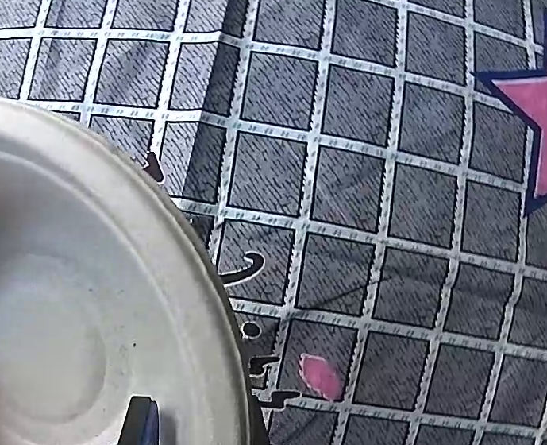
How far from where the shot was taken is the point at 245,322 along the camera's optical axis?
23.4 centimetres

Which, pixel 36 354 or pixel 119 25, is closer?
pixel 36 354

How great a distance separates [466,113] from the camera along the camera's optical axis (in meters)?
0.246

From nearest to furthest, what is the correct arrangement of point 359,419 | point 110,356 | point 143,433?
point 143,433, point 110,356, point 359,419

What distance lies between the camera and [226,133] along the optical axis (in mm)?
241

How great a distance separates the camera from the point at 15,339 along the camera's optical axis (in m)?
0.130

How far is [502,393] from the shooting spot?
23.7cm

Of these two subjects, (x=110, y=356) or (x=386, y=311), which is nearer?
(x=110, y=356)

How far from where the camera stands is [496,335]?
0.789ft

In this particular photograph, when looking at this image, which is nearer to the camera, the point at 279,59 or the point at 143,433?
the point at 143,433

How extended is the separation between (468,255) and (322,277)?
3.09 inches

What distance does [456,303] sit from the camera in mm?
241

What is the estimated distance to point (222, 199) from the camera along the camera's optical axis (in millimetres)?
239

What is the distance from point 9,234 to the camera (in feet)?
0.392

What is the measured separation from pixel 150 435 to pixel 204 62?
7.69 inches

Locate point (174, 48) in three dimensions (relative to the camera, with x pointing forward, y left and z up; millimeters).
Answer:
(241, 48, 92)

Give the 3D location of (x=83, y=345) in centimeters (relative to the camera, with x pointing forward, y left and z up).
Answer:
(12.8, 5.3, -3.4)

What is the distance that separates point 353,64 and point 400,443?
199mm

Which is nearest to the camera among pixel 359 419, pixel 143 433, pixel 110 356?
pixel 143 433

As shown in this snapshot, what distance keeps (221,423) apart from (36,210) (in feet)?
0.232

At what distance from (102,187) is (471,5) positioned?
9.96 inches

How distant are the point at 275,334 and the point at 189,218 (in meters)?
0.070

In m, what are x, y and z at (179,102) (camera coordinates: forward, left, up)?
(0.239, 0.045, 0.061)
